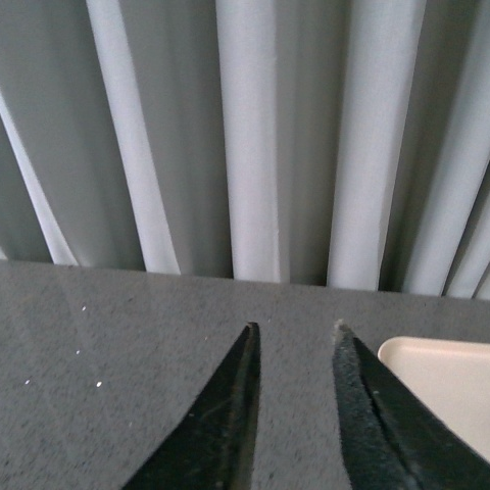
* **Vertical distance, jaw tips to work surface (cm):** 26.2
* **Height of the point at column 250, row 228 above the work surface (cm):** 9.3
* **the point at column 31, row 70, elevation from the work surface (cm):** 27.7
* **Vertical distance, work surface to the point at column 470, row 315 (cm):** 0.0
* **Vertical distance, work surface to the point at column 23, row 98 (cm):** 24.9
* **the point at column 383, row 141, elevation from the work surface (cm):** 21.4
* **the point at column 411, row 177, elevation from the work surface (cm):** 16.0
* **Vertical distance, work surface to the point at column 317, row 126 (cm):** 21.8
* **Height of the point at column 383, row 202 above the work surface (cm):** 14.0
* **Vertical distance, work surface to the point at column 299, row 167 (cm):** 17.1
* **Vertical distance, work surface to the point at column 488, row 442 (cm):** 0.0
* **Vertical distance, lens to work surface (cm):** 33.2
